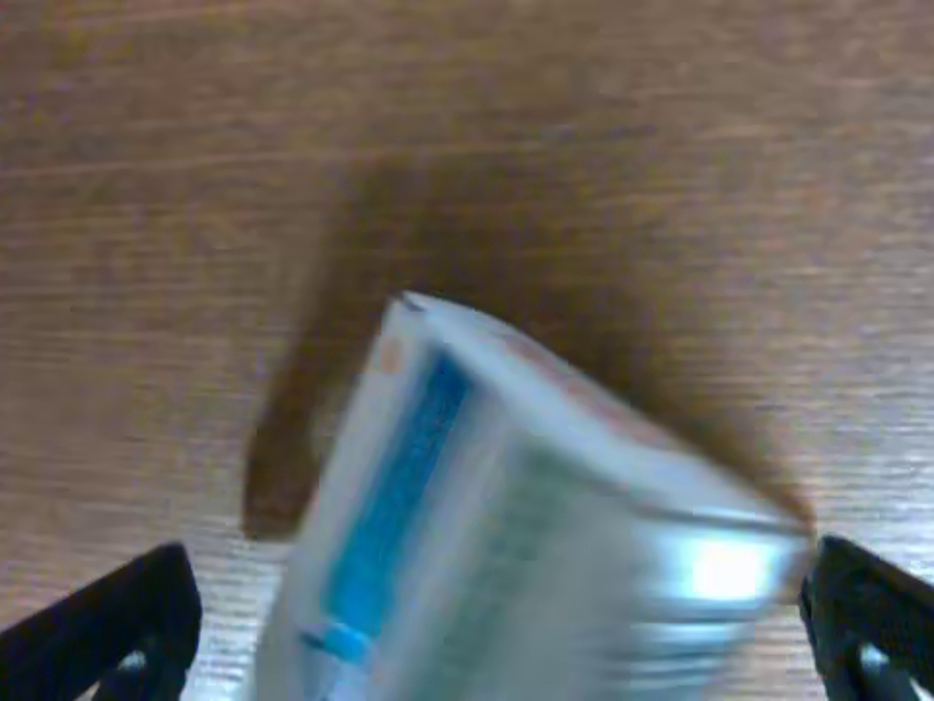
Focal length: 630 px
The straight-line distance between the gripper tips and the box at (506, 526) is 2.3 centimetres.
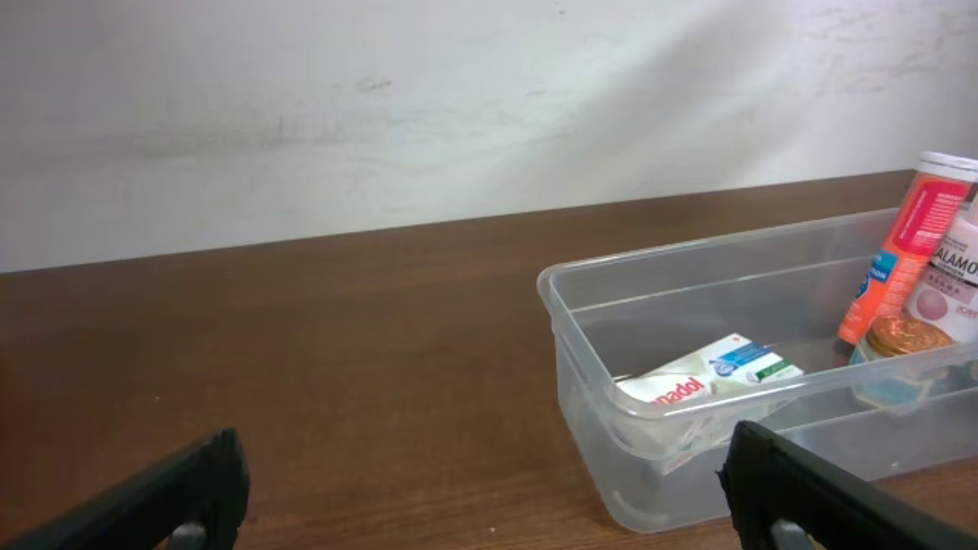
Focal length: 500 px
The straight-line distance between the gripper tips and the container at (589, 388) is 13.4 centimetres.
